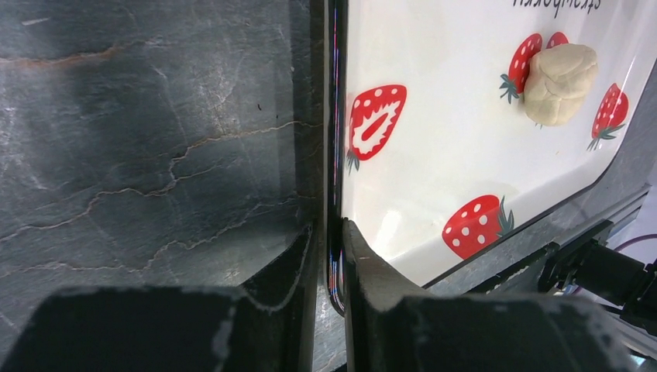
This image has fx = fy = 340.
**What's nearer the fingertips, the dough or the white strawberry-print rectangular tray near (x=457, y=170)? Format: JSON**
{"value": "white strawberry-print rectangular tray"}

